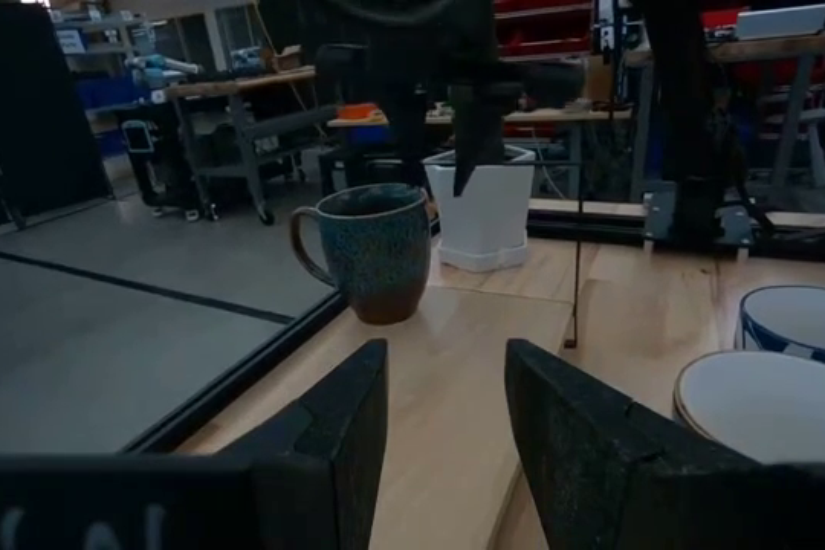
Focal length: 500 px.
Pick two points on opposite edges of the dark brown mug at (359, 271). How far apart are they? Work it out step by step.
Actual size: about 12.2 cm
Edge pixels: (359, 187), (359, 318)
Size in pixels = 318 - 187 = 131 px
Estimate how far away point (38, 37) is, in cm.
389.0
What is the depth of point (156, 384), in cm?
192.5
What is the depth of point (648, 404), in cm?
40.4
